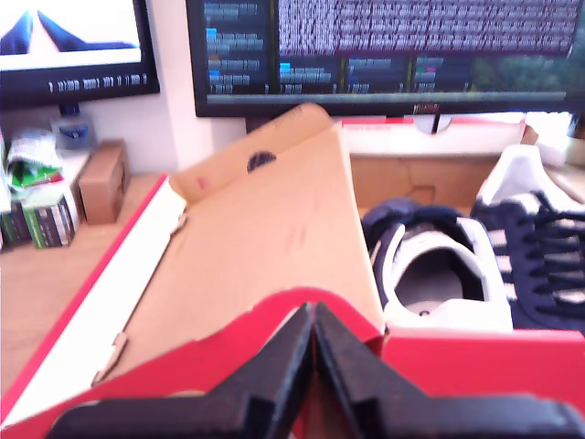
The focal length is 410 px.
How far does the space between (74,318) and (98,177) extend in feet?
0.732

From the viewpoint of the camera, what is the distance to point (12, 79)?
16.89 inches

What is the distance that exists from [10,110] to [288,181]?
12.25 inches

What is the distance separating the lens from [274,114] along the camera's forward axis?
1.616ft

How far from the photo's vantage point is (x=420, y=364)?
183 millimetres

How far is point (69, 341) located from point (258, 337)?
175mm

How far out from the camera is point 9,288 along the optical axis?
373 mm

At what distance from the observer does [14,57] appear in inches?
16.61

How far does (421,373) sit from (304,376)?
99 millimetres

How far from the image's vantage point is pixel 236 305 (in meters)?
0.259

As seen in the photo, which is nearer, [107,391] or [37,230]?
[107,391]

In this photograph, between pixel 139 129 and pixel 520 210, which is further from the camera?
pixel 139 129

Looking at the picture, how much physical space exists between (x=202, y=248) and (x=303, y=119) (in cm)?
19.7

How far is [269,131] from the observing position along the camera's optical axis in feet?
1.591

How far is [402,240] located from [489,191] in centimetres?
15.0

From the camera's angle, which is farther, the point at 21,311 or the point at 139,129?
the point at 139,129

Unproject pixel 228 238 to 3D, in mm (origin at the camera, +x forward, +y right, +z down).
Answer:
(357, -65, 9)

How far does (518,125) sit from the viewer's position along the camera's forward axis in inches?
17.77

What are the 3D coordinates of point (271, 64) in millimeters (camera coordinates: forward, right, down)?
(467, -36, -185)

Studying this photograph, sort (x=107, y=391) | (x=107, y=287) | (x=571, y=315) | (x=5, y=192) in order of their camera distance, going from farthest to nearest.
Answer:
(x=5, y=192) → (x=107, y=287) → (x=571, y=315) → (x=107, y=391)

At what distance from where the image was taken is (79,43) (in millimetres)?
454

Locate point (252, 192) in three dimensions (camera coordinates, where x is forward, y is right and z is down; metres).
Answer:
(0.425, -0.051, -0.037)

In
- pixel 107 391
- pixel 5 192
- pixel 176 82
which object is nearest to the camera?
pixel 107 391
